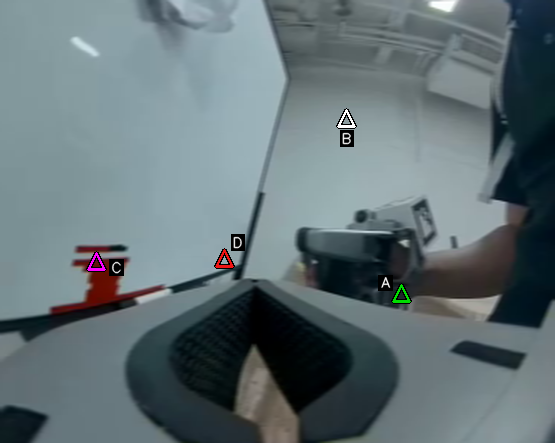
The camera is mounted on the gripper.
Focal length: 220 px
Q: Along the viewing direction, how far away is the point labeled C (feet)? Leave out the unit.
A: 1
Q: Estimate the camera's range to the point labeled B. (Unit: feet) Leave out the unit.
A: 8
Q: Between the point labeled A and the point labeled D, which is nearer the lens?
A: point labeled A
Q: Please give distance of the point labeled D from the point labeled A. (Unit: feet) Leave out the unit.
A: 2
